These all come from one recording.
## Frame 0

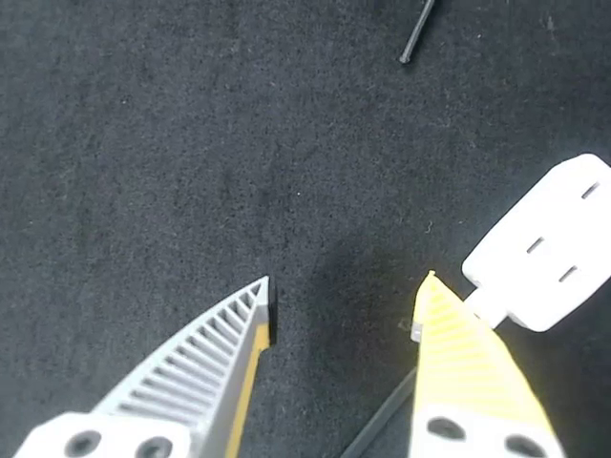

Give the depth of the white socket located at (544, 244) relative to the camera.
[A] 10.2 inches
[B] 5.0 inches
B
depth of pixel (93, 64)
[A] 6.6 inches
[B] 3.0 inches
A
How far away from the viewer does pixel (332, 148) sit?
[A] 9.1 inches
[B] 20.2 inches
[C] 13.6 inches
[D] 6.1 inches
D
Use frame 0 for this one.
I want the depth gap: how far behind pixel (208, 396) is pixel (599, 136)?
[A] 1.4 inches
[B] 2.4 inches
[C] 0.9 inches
B
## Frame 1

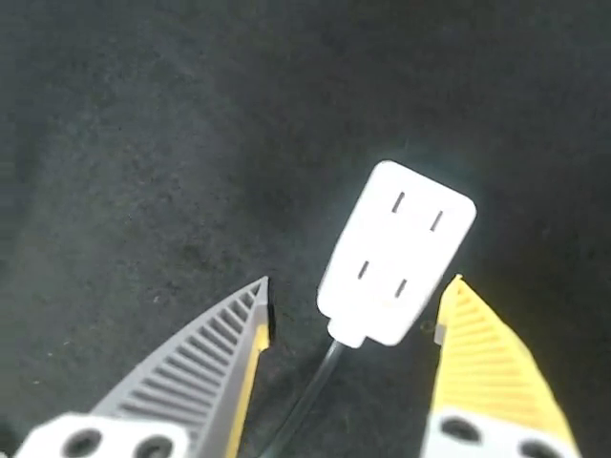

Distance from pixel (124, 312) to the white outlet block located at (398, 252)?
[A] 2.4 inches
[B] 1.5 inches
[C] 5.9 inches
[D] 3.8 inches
D
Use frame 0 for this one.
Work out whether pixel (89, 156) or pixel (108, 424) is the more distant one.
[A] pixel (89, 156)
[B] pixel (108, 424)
A
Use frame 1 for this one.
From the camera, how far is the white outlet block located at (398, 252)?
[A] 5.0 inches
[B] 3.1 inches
A
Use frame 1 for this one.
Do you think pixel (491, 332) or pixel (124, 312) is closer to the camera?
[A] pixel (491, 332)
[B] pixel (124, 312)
A
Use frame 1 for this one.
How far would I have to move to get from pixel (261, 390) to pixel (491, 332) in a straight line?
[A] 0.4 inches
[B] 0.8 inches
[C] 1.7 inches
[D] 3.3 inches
D
